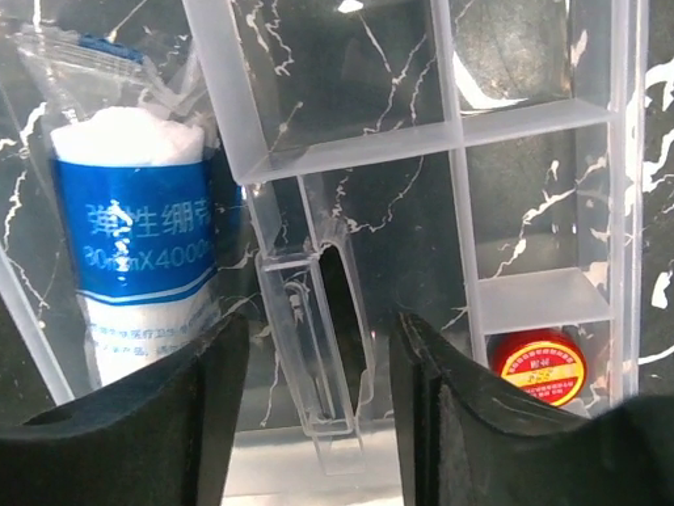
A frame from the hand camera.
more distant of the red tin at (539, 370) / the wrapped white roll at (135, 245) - the red tin
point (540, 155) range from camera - 0.130 m
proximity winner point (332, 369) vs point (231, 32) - point (231, 32)
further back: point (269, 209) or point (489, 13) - point (269, 209)
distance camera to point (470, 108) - 0.128 m
